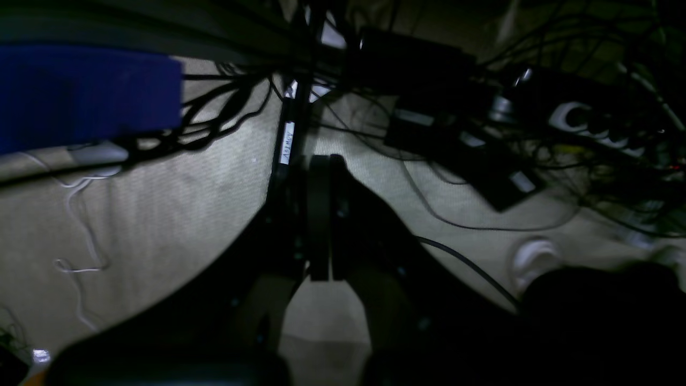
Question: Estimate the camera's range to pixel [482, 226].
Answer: That's 384 millimeters.

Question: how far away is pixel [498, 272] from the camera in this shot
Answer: Depth: 402 millimeters.

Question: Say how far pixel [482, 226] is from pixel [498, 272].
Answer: It's about 75 millimeters.

